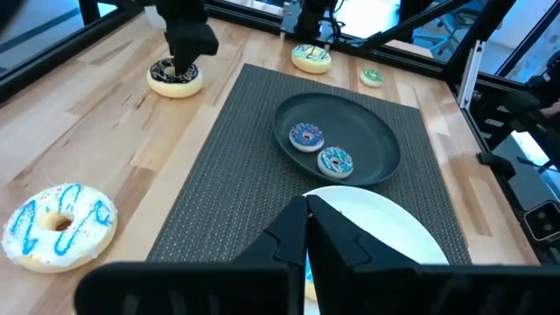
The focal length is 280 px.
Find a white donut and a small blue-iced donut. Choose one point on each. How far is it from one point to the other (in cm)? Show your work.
White donut: at (51, 250), depth ≈ 22.8 cm
Small blue-iced donut: at (306, 135), depth ≈ 40.5 cm
Gap across the image ≈ 24.8 cm
Depth gap = 40.5 − 22.8 = 17.7 cm
Total distance = √(gap across the image² + depth gap²) = √(24.8² + 17.7²) = 30.5 cm
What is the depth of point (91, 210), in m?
0.26
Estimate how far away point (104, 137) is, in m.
0.35
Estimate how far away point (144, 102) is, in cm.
41.6
